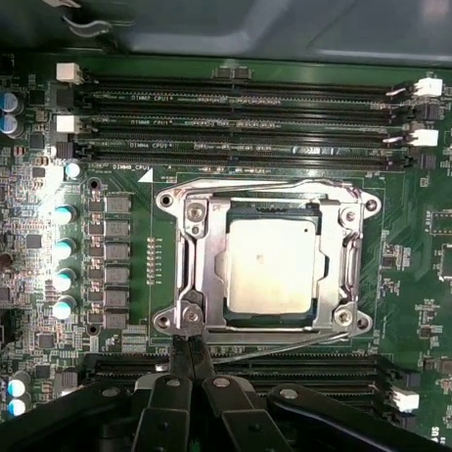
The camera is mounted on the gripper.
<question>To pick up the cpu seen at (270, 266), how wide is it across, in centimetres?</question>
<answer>Close to 4 cm.</answer>
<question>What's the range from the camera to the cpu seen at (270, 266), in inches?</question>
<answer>Estimated at 7 in.</answer>
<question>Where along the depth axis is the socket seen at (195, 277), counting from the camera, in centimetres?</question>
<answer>Its depth is about 17 cm.</answer>
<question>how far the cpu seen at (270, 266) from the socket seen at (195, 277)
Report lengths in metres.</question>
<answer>Around 0.03 m.</answer>
